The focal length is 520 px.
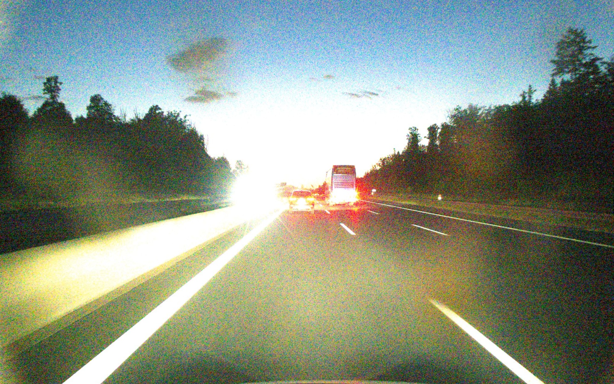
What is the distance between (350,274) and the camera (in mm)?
9439

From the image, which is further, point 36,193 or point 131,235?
point 36,193

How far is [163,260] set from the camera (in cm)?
1068

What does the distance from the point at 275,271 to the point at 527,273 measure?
15.8ft

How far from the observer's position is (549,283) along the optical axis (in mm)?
8813

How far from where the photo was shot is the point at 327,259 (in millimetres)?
11774

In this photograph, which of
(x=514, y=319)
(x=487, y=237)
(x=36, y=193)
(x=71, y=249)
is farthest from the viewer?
(x=36, y=193)

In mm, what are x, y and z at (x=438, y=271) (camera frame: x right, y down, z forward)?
(2473, 1535, 10097)

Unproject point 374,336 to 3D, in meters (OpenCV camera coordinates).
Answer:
(0.66, 1.48, 5.43)

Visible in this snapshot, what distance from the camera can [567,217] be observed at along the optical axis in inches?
1010

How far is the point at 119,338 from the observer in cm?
526

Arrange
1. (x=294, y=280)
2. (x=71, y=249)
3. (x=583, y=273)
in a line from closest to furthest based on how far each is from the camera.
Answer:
(x=71, y=249) → (x=294, y=280) → (x=583, y=273)

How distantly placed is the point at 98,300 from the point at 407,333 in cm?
419

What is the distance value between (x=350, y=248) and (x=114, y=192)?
59.5 m

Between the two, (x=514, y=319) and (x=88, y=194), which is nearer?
(x=514, y=319)

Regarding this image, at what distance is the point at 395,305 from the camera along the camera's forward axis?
6949mm

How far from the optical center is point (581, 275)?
31.5ft

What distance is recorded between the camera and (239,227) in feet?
70.5

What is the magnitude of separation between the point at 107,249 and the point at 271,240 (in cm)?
805

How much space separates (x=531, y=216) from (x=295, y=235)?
1708 cm

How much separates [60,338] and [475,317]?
468 cm

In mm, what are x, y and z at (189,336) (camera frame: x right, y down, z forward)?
(-1311, 1506, 5522)

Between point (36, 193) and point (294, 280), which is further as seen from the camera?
point (36, 193)
